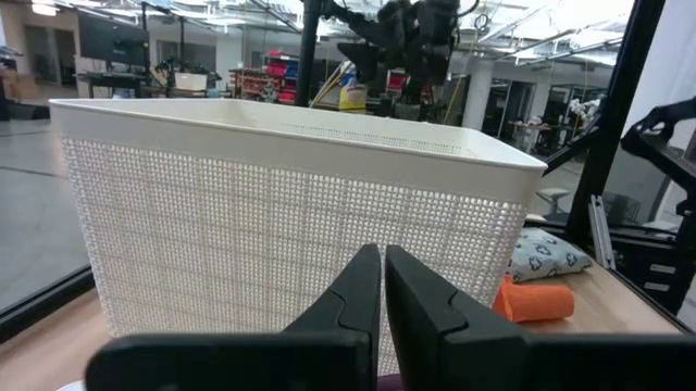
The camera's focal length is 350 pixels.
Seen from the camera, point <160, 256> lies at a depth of 283 mm.
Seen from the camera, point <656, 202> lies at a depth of 2256 mm.
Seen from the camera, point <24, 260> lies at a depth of 1849 mm.
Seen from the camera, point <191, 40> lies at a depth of 4592 mm.
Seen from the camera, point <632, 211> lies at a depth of 2310 mm.
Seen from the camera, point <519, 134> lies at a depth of 4531 mm.
